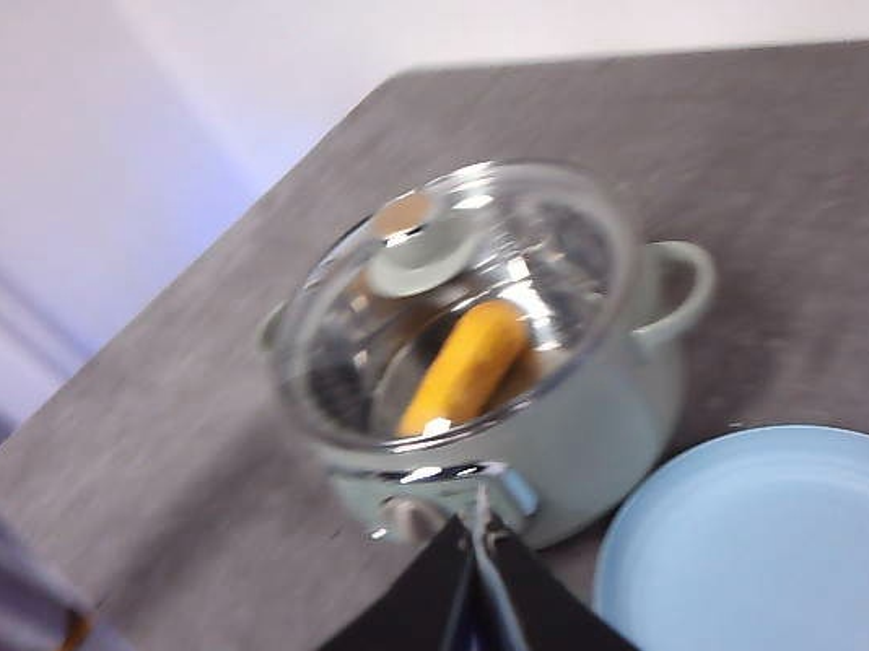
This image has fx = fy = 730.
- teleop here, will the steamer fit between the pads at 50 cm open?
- yes
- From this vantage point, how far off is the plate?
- It's 39.1 cm away.
